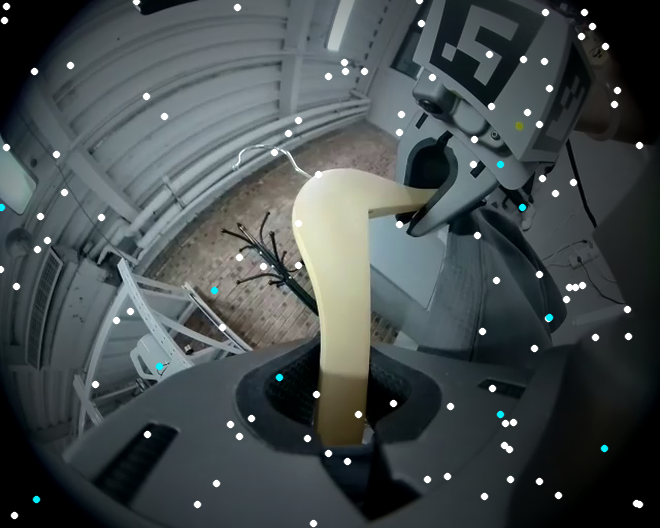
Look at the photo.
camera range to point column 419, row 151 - 11 cm
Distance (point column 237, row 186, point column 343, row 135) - 186 cm
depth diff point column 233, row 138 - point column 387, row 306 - 17 cm
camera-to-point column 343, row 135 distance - 210 cm
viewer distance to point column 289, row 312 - 114 cm
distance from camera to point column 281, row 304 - 115 cm
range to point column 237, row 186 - 138 cm
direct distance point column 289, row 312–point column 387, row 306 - 73 cm
